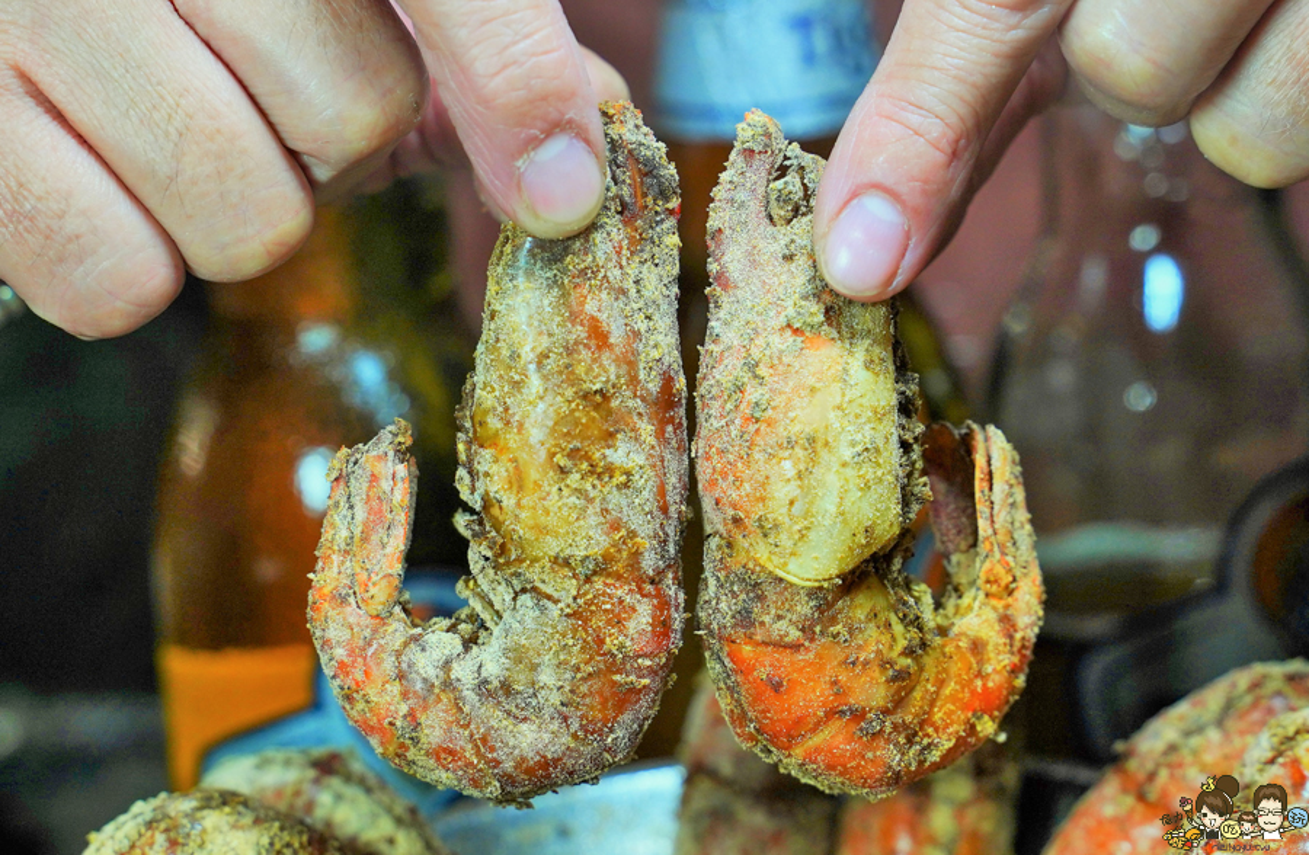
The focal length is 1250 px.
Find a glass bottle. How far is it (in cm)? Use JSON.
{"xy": [282, 451], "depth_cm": 27.8}
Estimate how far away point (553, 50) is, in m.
0.157
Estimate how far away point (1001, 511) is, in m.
0.173
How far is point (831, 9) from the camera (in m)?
0.297
